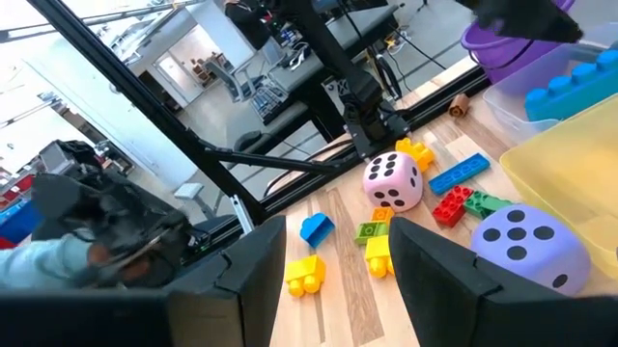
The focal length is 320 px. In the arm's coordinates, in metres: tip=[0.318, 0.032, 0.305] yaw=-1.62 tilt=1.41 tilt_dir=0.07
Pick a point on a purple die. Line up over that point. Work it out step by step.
Purple die: pixel (522, 239)
Spot straight below the gripper: below the picture
Gap right in the picture ≈ 0.085 m
Gap up in the picture ≈ 0.151 m
Picture right, in the arm's axes = (cos(yaw), sin(yaw)) = (cos(-1.62), sin(-1.62)) = (-0.049, -0.999)
Picture up, in the arm's axes = (-sin(yaw), cos(yaw)) = (0.999, -0.049)
Move = gap right · picture right + gap up · picture up = 0.085 · (-0.049, -0.999) + 0.151 · (0.999, -0.049) = (0.147, -0.092) m
Target = tip + move = (0.318, 0.032) + (0.147, -0.092) = (0.465, -0.060) m
Distance to move = √(0.147² + (-0.092)²) = 0.173 m
Lined up to begin with (within 0.02 m)? 0.173 ≥ 0.02, so no
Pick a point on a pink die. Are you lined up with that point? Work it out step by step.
Pink die: pixel (393, 178)
Spot straight below the gripper: below the picture
Gap right in the picture ≈ -0.012 m
Gap up in the picture ≈ 0.348 m
Picture right, in the arm's axes = (cos(yaw), sin(yaw)) = (cos(-1.62), sin(-1.62)) = (-0.049, -0.999)
Picture up, in the arm's axes = (-sin(yaw), cos(yaw)) = (0.999, -0.049)
Move = gap right · picture right + gap up · picture up = -0.012 · (-0.049, -0.999) + 0.348 · (0.999, -0.049) = (0.348, -0.005) m
Target = tip + move = (0.318, 0.032) + (0.348, -0.005) = (0.666, 0.027) m
Distance to move = √(0.348² + (-0.005)²) = 0.348 m
Lined up (within 0.02 m)? 0.348 ≥ 0.02, so no
